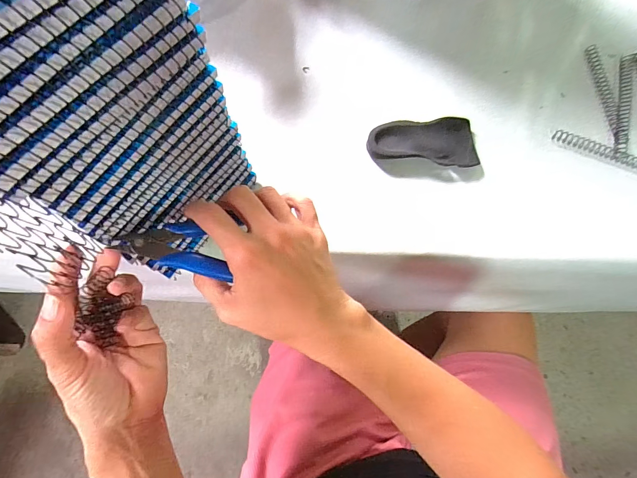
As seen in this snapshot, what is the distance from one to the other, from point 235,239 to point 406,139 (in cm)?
23.6

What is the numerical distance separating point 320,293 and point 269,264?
4.0 centimetres

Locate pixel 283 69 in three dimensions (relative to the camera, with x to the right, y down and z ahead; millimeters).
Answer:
(-41, -202, 390)

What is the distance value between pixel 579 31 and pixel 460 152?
0.23 meters

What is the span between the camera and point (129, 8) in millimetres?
144

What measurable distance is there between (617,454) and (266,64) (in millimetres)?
1428

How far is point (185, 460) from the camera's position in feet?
2.99

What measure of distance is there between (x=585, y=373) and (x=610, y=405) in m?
0.11

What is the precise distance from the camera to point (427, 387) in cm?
21.8

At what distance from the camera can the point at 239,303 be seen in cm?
20.8

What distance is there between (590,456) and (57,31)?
4.732 ft

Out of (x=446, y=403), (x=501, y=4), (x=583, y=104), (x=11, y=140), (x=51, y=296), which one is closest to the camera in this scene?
(x=11, y=140)

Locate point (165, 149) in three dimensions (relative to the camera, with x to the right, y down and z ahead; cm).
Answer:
(-9.8, -5.7, 21.0)

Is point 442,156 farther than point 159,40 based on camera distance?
Yes

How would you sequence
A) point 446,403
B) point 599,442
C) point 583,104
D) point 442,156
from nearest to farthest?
point 446,403 < point 442,156 < point 583,104 < point 599,442

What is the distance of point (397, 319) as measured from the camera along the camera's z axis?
108.5cm

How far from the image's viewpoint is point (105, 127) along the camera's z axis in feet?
0.54

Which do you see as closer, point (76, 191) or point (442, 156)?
point (76, 191)

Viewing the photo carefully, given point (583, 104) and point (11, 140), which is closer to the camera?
point (11, 140)

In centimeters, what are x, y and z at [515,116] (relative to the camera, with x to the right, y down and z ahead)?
(23.1, -14.3, 38.4)

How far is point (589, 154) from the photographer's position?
369 millimetres

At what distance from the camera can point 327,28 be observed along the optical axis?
1.361ft

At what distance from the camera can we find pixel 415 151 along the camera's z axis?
34.8 cm
